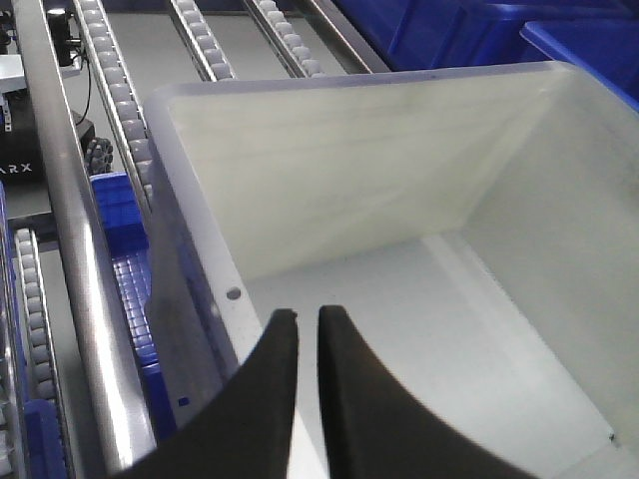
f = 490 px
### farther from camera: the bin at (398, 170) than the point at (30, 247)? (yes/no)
No

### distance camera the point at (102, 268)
About 16.5 inches

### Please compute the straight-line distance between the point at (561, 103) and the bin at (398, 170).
About 6.4 inches

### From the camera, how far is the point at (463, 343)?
About 18.5 inches

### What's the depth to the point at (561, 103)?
About 17.7 inches

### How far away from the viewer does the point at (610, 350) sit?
About 17.1 inches

